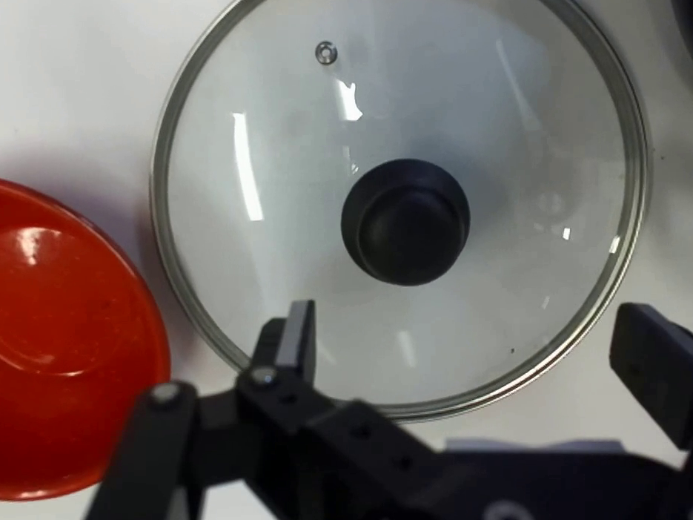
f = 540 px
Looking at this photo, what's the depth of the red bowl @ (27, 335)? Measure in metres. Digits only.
0.302
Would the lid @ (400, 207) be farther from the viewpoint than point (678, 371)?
Yes.
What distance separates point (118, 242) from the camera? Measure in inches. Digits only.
11.4
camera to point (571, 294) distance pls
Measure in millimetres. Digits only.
303
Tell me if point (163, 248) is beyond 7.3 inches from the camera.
Yes.
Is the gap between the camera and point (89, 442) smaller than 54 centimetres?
Yes.
